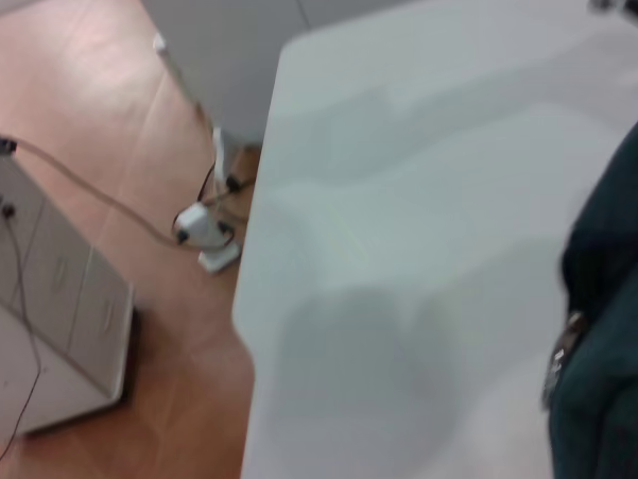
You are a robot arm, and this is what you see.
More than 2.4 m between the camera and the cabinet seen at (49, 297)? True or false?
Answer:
false
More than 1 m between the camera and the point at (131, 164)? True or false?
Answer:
true
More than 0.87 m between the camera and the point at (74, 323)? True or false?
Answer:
true
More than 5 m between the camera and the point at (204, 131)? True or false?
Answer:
false
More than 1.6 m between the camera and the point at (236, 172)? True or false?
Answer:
true
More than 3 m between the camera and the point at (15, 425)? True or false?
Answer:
false
